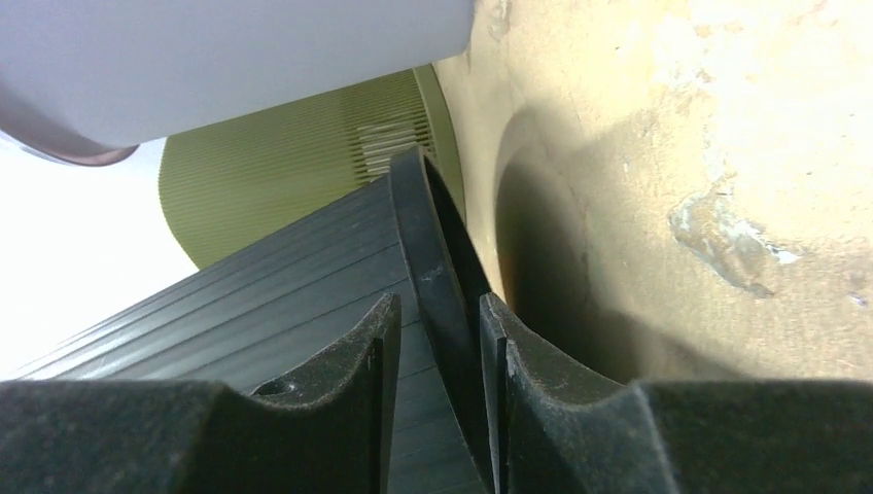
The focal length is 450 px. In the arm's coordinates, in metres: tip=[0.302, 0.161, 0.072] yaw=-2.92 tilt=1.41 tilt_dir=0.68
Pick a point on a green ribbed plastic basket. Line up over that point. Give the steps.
Green ribbed plastic basket: at (262, 167)
Where the gripper would land: (613, 268)
Error right in the image ≈ -0.194 m
Error up in the image ≈ -0.263 m (measured parallel to the ground, though from here the point appears above the landing spot)
Image right, in the arm's axes = (cos(yaw), sin(yaw)) = (cos(-2.92), sin(-2.92)) = (-0.976, -0.220)
Image up, in the arm's axes = (-sin(yaw), cos(yaw)) = (0.220, -0.976)
Move = error right × image right + error up × image up = -0.194 × (-0.976, -0.220) + (-0.263) × (0.220, -0.976) = (0.131, 0.299) m
New position = tip + move = (0.302, 0.161) + (0.131, 0.299) = (0.433, 0.460) m
Length of the move = √(0.131² + 0.299²) = 0.326 m
Already lined up (within 0.02 m)? 0.326 ≥ 0.02, so no
